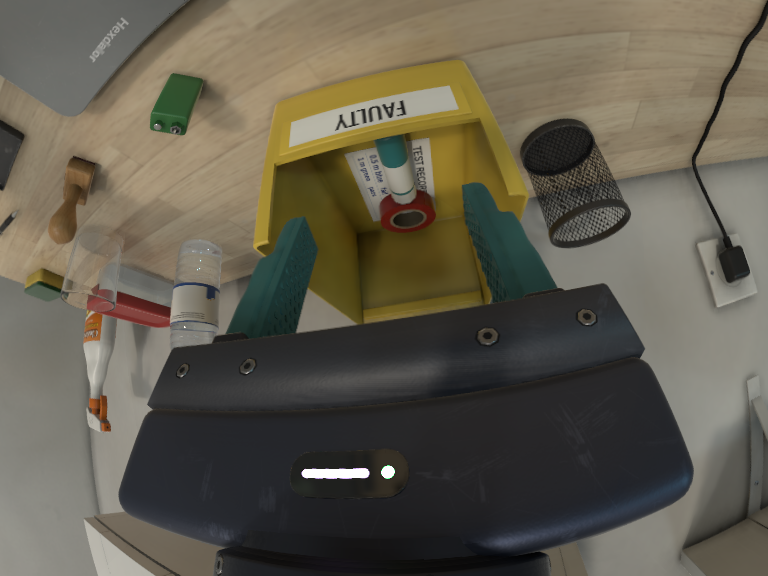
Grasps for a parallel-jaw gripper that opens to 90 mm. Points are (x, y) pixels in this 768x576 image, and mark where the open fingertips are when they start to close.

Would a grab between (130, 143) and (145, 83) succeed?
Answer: No

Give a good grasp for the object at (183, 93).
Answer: [[138, 89], [220, 107]]

